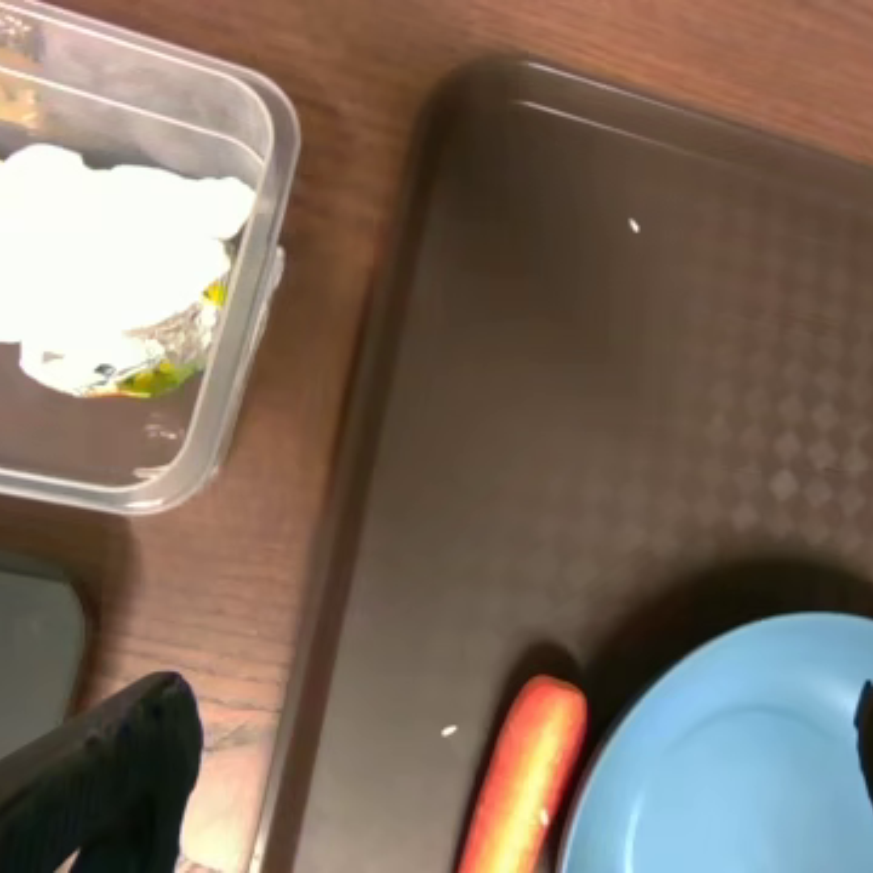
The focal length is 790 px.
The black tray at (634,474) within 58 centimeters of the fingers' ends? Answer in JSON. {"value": true}
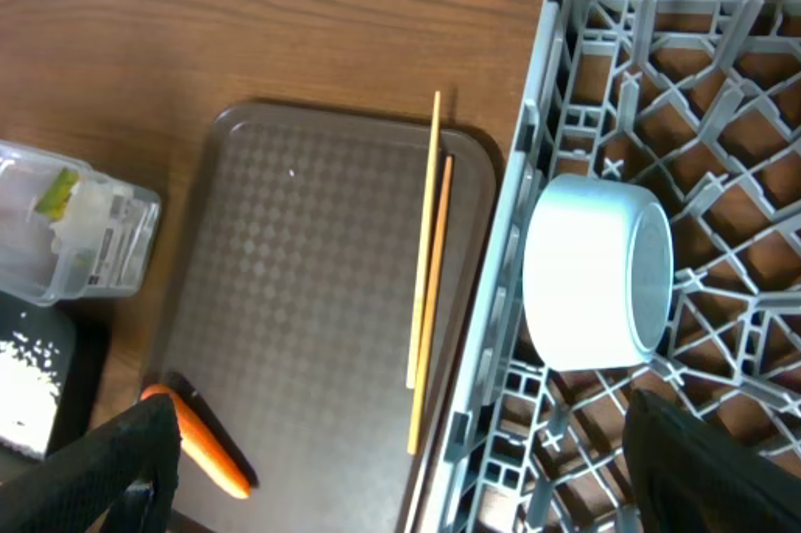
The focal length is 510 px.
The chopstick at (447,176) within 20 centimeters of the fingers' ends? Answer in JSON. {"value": false}
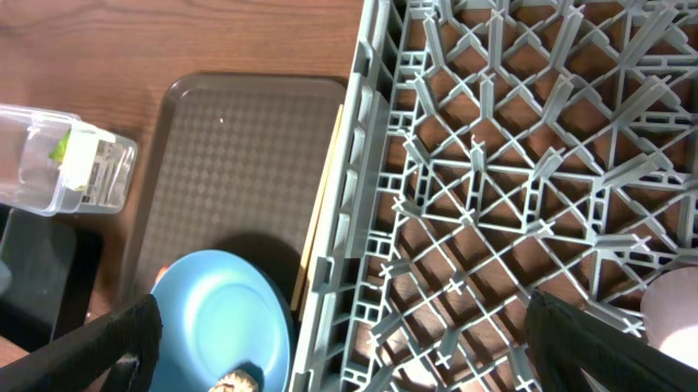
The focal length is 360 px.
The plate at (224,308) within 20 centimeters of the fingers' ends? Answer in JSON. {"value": false}
